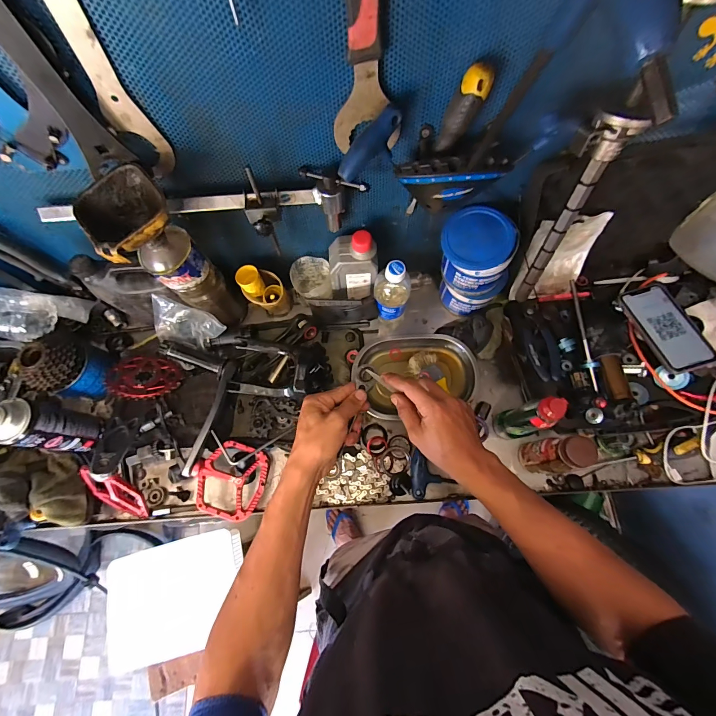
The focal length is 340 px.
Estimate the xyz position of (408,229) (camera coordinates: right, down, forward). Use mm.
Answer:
(85, -214, 565)

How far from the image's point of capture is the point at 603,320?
0.551 meters

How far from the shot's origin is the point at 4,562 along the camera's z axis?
4.476ft

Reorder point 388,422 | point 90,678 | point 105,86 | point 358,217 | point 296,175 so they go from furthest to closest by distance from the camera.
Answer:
point 90,678, point 388,422, point 358,217, point 296,175, point 105,86

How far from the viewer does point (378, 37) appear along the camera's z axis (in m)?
0.306

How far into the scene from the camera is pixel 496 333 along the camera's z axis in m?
0.583

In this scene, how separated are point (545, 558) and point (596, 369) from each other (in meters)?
0.314

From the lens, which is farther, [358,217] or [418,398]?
[358,217]

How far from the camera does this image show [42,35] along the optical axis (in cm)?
29.1

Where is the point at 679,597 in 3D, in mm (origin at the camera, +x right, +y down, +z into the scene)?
(812, 604, 858)

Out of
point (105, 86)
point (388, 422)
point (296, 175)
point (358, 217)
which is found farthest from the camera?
point (388, 422)

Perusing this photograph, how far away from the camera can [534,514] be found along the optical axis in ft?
1.240

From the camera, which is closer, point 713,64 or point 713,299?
point 713,64

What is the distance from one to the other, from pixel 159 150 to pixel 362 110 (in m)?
0.242

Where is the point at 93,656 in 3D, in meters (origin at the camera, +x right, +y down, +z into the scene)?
(-0.983, 1.112, 1.263)

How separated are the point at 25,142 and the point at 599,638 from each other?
0.798 meters

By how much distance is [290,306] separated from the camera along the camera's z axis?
0.682 metres

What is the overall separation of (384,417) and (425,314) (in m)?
0.219

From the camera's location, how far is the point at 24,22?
0.923ft

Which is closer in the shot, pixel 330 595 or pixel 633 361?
pixel 330 595

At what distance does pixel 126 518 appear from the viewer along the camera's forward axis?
0.573 m

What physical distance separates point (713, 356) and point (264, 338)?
741 millimetres

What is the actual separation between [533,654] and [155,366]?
67.8 centimetres
